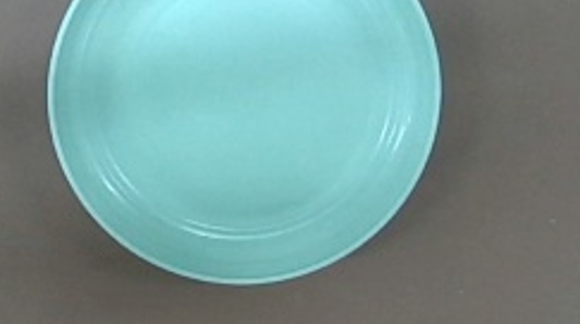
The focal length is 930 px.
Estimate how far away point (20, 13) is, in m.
0.477
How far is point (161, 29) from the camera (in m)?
0.476
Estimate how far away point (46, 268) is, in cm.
51.4
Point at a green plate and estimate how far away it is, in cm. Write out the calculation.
Pixel: (247, 72)
Edges: (48, 92), (440, 92)
Size in pixels = 440 − 48 = 392 px
Real size ≈ 19.7 cm
Depth = focal length × real size ÷ size in pixels = 930 × 19.7 ÷ 392 = 46.7 cm
